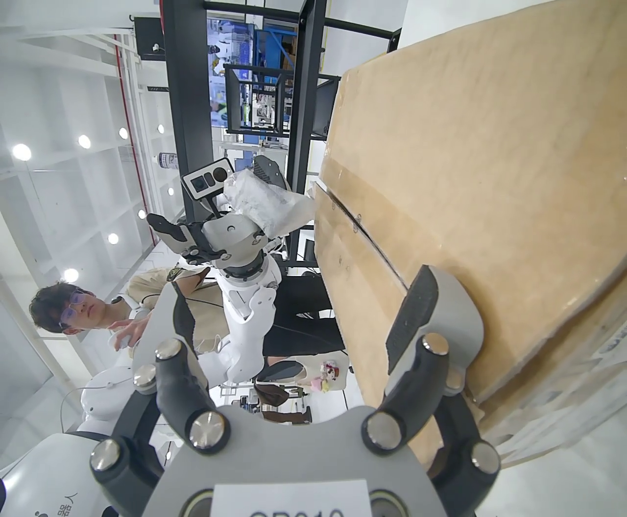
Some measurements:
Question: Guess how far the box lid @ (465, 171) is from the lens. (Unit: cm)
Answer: The range from the camera to the box lid @ (465, 171) is 9.0 cm.

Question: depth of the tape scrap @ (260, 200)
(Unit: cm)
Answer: From the viewpoint of this photo, the tape scrap @ (260, 200) is 24.5 cm away.

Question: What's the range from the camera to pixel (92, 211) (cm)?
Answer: The camera sees pixel (92, 211) at a depth of 416.0 cm.

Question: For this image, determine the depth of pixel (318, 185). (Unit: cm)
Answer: The depth at pixel (318, 185) is 33.6 cm.

